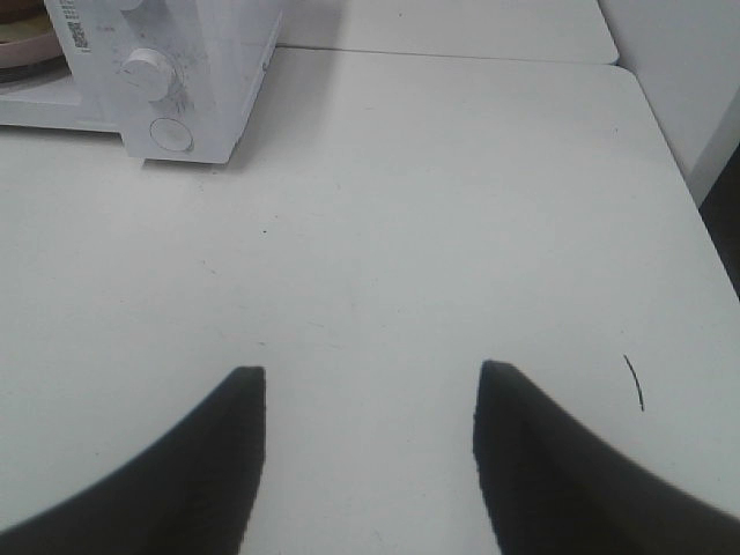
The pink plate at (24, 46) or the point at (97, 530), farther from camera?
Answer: the pink plate at (24, 46)
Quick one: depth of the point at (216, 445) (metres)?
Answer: approx. 0.085 meters
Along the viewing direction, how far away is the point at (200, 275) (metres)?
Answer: approx. 0.464 meters
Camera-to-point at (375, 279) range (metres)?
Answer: approx. 0.466 meters
